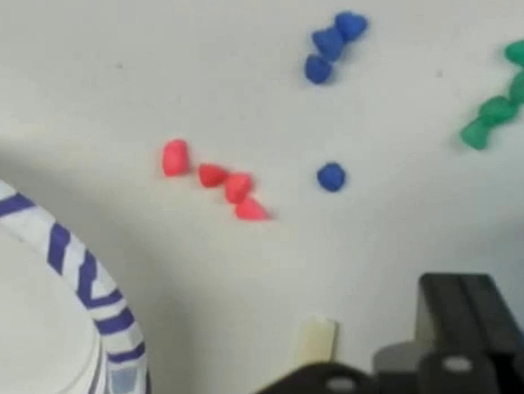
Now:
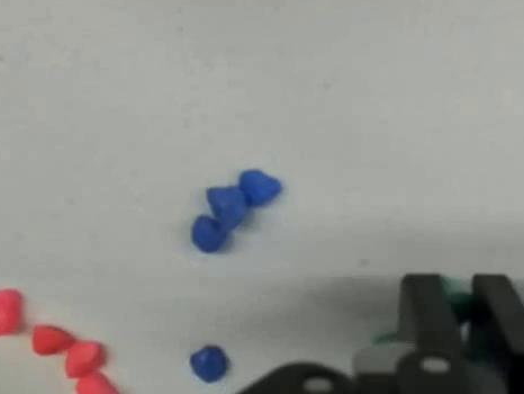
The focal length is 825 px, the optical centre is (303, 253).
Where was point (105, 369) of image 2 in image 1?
[254, 194]
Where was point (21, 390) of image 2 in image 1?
[196, 219]
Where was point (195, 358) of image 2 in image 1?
[320, 175]
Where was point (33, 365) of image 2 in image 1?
[202, 196]
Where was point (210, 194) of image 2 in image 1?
[315, 36]
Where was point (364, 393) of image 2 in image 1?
on the gripper
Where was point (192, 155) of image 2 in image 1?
[297, 10]
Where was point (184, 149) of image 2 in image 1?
[290, 5]
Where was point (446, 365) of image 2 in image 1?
on the gripper
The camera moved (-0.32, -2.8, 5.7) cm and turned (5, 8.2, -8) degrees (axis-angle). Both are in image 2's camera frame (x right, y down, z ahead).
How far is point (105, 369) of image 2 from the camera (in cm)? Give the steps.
Match in image 1: (254, 194)
Lens distortion: small
Corrected for the turn = (254, 194) rotated by (-5, -8.2, 8) degrees = (138, 251)
Shift in y = 251 - 369 = -118 px
Pixels from centre = 251 - 253 = -2 px
Depth = (focal length * move down - pixels from centre * move ahead) / shift = (825 * (-2.8) - (-2) * 5.7) / (-118) = (-2310 - (-11.4)) / (-118) = -2298.6 / (-118) = 19.5 cm
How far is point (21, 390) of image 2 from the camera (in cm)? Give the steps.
Match in image 1: (196, 219)
Lens distortion: small
Corrected for the turn = (196, 219) rotated by (-5, -8.2, 8) degrees = (74, 268)
Shift in y = 268 - 390 = -122 px
Pixels from centre = 268 - 253 = 15 px
Depth = (focal length * move down - pixels from centre * move ahead) / shift = (825 * (-2.8) - 15 * 5.7) / (-122) = (-2310 - 85.5) / (-122) = -2395.5 / (-122) = 19.6 cm
